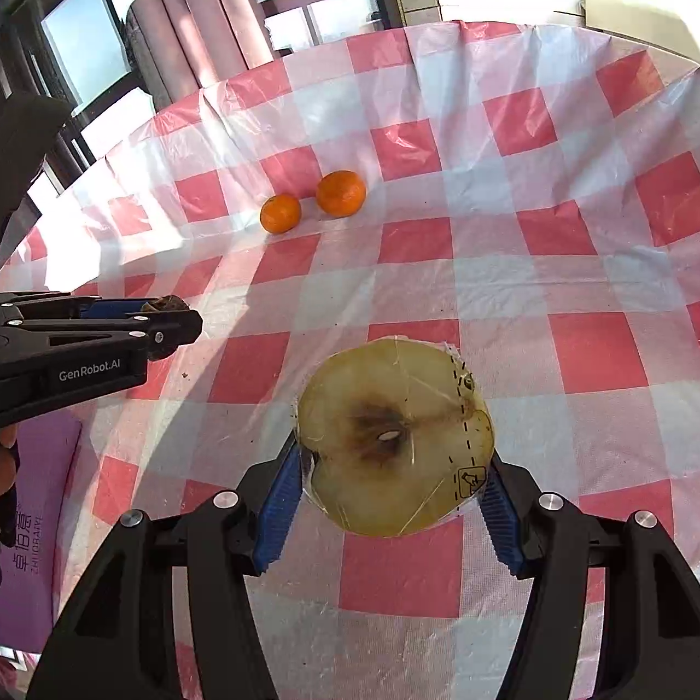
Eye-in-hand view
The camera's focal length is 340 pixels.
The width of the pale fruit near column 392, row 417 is 5.6 cm.
